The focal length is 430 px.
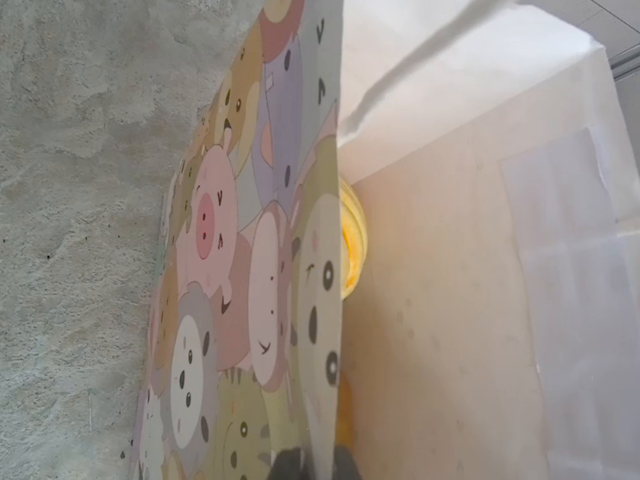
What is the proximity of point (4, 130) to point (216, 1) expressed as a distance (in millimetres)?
206

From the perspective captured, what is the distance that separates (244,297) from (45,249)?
0.702ft

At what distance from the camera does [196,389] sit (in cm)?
17.5

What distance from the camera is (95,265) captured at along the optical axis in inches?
11.66

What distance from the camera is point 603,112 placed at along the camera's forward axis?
15.4 centimetres

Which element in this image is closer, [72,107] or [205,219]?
[205,219]

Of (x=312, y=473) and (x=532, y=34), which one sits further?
(x=532, y=34)

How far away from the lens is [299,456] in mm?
90

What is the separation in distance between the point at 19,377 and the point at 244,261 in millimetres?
214

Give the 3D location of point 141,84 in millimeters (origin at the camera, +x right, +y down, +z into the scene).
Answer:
(-143, -115, 334)

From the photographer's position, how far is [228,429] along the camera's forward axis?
140 millimetres

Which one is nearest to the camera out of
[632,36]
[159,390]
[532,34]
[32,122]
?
[532,34]

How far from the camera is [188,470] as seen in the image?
17.5cm

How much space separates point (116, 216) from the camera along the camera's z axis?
30.9cm

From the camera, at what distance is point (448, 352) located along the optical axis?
23.4cm

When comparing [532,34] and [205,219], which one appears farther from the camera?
[205,219]

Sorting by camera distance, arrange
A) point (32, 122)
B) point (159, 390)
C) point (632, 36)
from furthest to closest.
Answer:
point (632, 36), point (32, 122), point (159, 390)

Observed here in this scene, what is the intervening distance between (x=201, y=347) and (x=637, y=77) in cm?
92.2

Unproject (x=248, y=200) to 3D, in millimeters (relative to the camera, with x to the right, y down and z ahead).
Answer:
(-24, -12, 142)

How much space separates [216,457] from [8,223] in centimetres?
22.4

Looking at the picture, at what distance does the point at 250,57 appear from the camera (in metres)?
0.14

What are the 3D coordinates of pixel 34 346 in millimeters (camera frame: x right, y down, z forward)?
(-181, 62, 271)

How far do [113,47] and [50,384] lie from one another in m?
0.23
